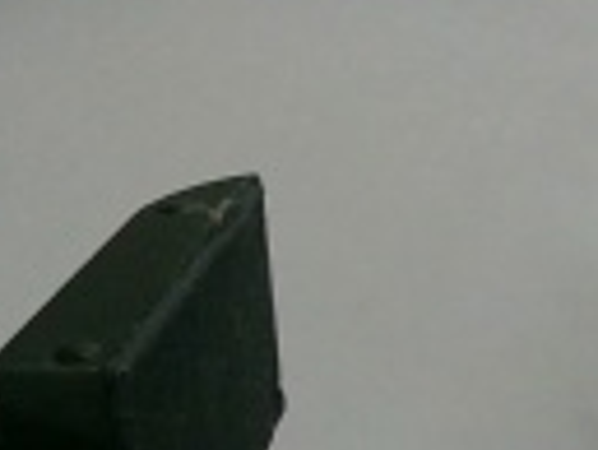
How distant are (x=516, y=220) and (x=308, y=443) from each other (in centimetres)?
5.9

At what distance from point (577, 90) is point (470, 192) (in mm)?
34

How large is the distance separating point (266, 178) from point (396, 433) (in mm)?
74

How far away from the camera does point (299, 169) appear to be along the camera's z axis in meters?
0.228

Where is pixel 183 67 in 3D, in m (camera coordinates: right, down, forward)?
(-0.027, -0.039, 0.264)

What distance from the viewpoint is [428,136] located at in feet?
0.723

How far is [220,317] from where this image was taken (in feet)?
0.302

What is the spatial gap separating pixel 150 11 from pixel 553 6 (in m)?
0.109

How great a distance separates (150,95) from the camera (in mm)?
261

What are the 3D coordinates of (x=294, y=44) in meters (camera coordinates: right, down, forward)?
(0.000, -0.044, 0.255)

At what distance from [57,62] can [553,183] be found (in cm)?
14.3

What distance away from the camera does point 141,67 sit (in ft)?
0.883

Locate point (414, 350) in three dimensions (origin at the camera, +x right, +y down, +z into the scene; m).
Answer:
(0.022, 0.023, 0.188)

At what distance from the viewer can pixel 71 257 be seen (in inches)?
9.23

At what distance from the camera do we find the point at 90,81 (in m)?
0.272

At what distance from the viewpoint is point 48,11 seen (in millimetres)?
298

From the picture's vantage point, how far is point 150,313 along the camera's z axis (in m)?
0.081

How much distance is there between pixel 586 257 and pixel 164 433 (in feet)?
0.409
